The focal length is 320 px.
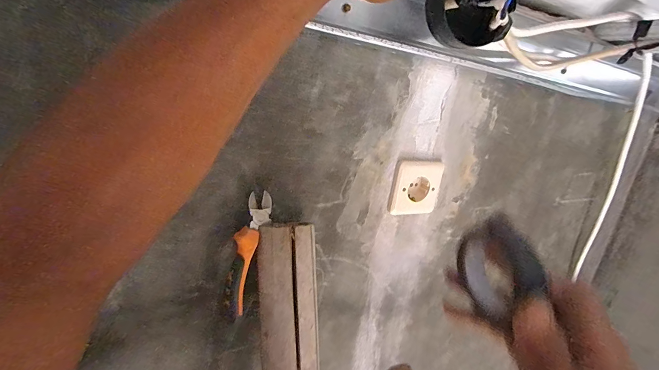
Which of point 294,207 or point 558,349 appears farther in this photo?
point 294,207

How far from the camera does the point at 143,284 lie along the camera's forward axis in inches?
13.67

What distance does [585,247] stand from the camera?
67.6cm

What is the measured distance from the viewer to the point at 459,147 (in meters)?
0.466

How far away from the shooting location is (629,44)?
0.420 meters

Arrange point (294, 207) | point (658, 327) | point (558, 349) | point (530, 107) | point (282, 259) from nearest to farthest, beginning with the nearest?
point (558, 349) < point (282, 259) < point (294, 207) < point (530, 107) < point (658, 327)

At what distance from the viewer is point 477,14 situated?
31.5cm

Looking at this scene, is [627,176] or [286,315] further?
[627,176]

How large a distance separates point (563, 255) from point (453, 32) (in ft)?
2.006

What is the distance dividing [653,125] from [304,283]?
79.7 centimetres

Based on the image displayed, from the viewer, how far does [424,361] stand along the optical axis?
0.641m

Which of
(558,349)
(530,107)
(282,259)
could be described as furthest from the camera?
(530,107)

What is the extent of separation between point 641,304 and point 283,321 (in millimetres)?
818

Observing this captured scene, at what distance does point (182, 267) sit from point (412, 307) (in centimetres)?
38.7

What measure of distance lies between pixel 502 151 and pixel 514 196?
0.100m

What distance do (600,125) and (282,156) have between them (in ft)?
1.969

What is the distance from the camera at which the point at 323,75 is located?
34.8 centimetres

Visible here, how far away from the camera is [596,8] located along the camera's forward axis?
0.428 meters

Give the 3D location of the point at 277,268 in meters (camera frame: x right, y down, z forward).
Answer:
(-0.056, 0.090, 0.342)

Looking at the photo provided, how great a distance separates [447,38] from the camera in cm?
33.0

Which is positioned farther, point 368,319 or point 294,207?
point 368,319

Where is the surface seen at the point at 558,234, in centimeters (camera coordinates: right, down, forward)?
(47.1, 10.2, 65.3)

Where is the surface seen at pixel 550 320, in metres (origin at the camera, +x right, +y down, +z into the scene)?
(0.129, 0.079, 0.185)
